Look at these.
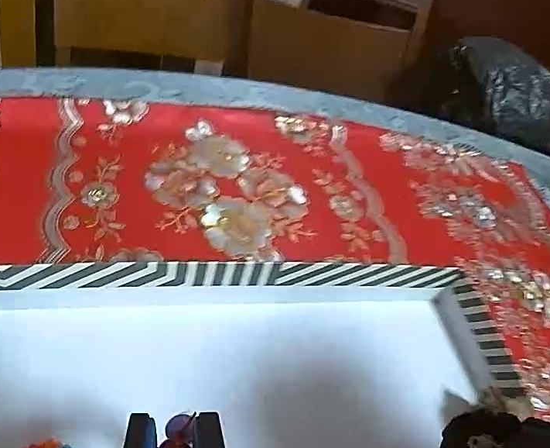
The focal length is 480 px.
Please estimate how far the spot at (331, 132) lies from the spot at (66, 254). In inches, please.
Just about 12.1 inches.
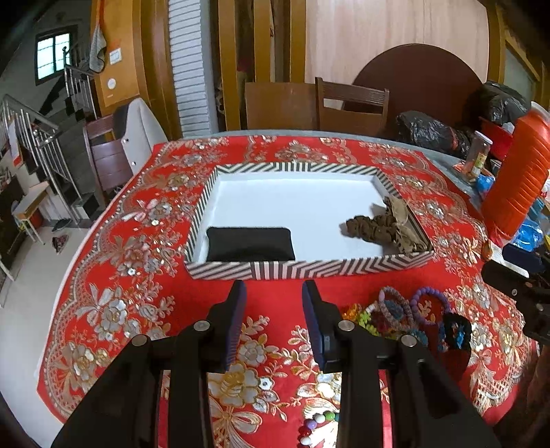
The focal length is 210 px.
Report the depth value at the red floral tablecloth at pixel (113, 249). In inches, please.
Maybe 11.2 inches.
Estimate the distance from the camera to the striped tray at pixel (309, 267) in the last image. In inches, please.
9.2 inches or so.
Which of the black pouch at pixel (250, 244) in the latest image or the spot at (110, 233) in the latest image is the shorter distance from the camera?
It's the black pouch at pixel (250, 244) in the latest image.
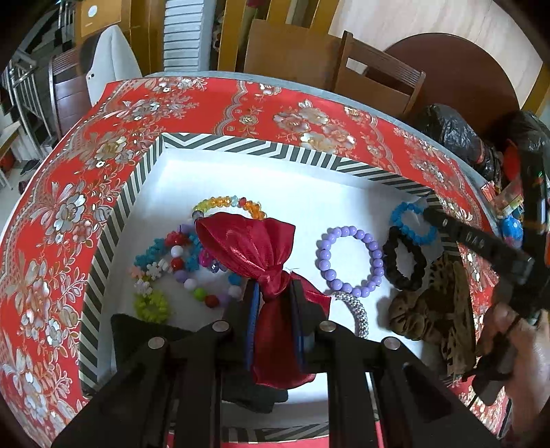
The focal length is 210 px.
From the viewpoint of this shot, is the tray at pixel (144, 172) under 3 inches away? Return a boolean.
false
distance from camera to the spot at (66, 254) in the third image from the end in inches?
I'd estimate 11.3 inches.
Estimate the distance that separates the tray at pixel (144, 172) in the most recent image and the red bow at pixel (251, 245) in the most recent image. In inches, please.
It's about 4.8 inches.
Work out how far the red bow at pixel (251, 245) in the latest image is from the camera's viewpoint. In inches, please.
Estimated at 4.7 inches.
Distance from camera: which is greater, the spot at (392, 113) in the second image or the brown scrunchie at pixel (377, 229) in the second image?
That's the spot at (392, 113) in the second image.
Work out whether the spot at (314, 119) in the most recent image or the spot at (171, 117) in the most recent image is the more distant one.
The spot at (314, 119) in the most recent image is more distant.
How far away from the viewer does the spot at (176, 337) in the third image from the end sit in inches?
Maybe 10.2 inches.
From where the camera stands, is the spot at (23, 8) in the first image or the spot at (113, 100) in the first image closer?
Closer: the spot at (113, 100) in the first image
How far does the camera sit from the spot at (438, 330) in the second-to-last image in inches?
Close to 7.1 inches.
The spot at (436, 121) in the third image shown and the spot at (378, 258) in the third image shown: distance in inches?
They're about 28.9 inches apart.
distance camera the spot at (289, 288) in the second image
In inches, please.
Close to 9.7 inches.
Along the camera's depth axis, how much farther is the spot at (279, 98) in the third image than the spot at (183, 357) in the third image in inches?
Roughly 10.3 inches.
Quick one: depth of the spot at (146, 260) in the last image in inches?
The camera is 5.3 inches from the spot at (146, 260) in the last image.
